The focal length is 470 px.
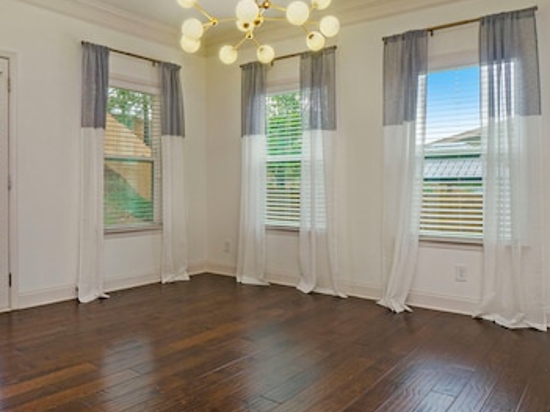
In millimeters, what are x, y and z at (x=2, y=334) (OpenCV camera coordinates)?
(-2009, 937, 3407)

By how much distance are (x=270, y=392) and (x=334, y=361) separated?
1.99 feet

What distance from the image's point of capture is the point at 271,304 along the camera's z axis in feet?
14.3

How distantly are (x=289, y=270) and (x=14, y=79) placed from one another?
10.8 feet

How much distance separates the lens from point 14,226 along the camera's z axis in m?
4.01

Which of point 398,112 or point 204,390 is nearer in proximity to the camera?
point 204,390

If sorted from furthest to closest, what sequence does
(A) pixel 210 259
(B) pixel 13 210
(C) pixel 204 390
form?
(A) pixel 210 259, (B) pixel 13 210, (C) pixel 204 390

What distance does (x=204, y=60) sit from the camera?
582cm

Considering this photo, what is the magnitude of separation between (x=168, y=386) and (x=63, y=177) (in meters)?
2.61

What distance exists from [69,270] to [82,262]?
0.14m

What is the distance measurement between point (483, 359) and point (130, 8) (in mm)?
4383

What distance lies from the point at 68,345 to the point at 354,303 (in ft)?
8.22

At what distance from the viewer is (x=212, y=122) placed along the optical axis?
5800 millimetres

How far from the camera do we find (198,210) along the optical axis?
5.83 meters

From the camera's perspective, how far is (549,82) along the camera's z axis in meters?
3.69

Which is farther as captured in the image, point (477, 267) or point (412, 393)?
point (477, 267)

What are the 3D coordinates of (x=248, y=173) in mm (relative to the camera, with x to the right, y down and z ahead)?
(-312, -384, 5275)

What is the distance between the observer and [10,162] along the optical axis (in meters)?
3.96

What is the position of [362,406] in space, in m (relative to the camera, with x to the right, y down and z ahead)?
(0.42, 0.97, 2.36)

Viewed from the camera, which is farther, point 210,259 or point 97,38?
point 210,259

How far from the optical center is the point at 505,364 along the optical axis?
297 cm

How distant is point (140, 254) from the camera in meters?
5.09

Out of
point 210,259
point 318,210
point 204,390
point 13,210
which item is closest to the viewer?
point 204,390
